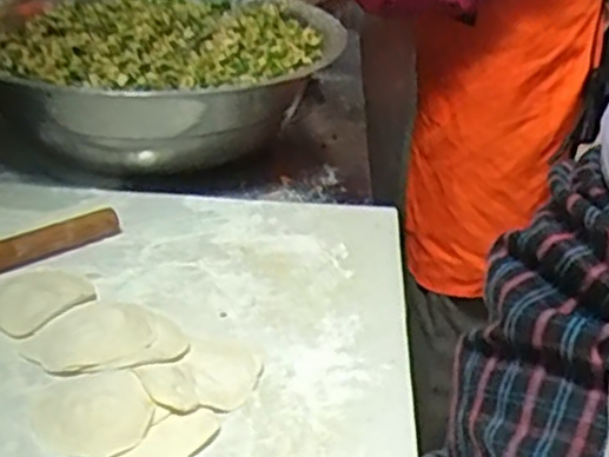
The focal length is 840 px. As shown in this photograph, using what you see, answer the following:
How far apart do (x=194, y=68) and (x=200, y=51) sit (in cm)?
8.4

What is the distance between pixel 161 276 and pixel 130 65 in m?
0.280

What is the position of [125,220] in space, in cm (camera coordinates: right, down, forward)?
(-18.3, -0.7, 86.7)

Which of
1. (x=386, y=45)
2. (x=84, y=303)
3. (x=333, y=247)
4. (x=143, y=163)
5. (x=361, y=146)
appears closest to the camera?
(x=84, y=303)

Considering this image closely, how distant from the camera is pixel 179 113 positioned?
2.914 ft

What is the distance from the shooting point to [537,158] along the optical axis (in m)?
1.219

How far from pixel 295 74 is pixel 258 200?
0.530 feet

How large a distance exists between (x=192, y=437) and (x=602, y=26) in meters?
0.882

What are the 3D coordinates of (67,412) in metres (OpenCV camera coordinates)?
(-0.169, 0.132, 0.598)

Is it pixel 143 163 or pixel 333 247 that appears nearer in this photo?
pixel 333 247

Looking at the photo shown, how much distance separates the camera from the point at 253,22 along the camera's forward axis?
1089 millimetres

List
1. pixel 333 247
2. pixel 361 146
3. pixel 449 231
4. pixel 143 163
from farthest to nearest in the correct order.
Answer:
pixel 449 231 → pixel 361 146 → pixel 143 163 → pixel 333 247

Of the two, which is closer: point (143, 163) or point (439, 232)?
point (143, 163)

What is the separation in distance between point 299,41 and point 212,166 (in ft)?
0.629

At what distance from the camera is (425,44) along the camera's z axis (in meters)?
1.188

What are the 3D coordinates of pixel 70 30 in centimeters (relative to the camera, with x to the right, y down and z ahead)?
(-27.2, -23.0, 99.7)

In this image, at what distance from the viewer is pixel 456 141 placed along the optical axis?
1.288 metres

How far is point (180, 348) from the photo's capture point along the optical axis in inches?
26.36

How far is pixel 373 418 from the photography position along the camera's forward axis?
2.033ft

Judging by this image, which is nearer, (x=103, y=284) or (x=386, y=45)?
(x=103, y=284)

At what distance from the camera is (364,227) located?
0.872 m

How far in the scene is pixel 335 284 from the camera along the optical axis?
782 mm

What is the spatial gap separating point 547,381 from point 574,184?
0.084 meters
